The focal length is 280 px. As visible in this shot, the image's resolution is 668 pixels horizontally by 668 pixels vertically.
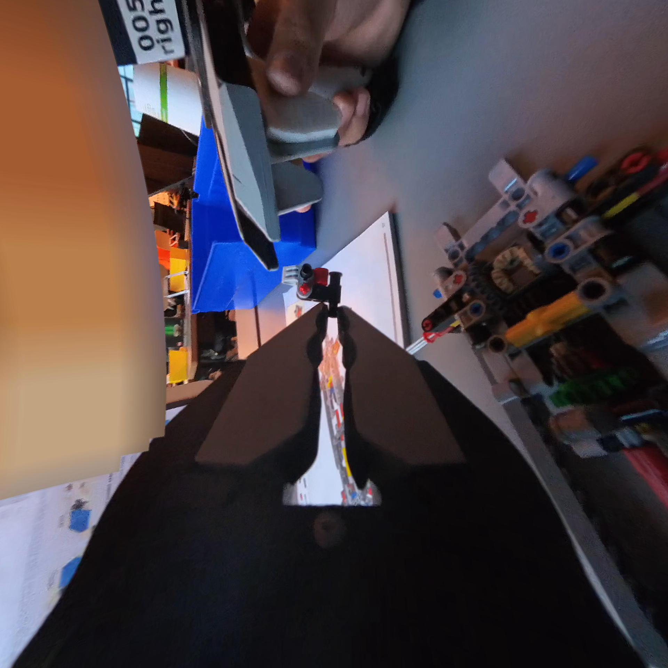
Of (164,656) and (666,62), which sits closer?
(164,656)

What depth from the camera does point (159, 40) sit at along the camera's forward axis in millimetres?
168

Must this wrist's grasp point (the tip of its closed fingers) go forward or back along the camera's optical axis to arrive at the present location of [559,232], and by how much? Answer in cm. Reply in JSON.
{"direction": "back", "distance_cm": 5.6}

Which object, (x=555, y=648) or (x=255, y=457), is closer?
(x=555, y=648)

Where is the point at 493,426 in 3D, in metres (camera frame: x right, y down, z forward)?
(0.042, 0.024, 0.073)

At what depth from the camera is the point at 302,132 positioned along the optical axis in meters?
0.132

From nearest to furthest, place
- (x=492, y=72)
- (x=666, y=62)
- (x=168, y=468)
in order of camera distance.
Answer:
1. (x=168, y=468)
2. (x=666, y=62)
3. (x=492, y=72)

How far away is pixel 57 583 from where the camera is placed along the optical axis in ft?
1.075

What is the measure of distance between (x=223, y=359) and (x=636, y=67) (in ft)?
7.707

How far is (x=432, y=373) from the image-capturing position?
0.090 meters

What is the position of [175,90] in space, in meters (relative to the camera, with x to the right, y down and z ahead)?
(-0.230, -0.353, 0.407)

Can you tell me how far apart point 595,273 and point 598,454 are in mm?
60

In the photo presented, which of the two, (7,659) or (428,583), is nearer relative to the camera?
(428,583)

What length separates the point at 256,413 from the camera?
0.076 metres

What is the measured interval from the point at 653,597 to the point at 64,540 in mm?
532

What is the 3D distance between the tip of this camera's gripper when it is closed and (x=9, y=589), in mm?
533

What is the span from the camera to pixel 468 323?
0.116 m

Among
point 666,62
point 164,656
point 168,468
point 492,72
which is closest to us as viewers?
point 164,656

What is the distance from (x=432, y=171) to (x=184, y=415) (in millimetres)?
178

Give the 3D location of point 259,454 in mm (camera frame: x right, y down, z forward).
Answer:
(-18, 28, 66)

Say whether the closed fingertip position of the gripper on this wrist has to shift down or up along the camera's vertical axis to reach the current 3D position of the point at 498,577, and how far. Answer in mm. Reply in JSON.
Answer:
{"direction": "down", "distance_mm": 53}

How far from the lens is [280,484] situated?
70mm

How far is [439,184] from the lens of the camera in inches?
6.33

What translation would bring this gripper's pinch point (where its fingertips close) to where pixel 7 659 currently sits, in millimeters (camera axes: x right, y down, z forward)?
(-355, 370, 153)

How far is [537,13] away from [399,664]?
0.211 metres

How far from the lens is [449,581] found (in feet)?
0.144

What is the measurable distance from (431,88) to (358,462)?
0.208 metres
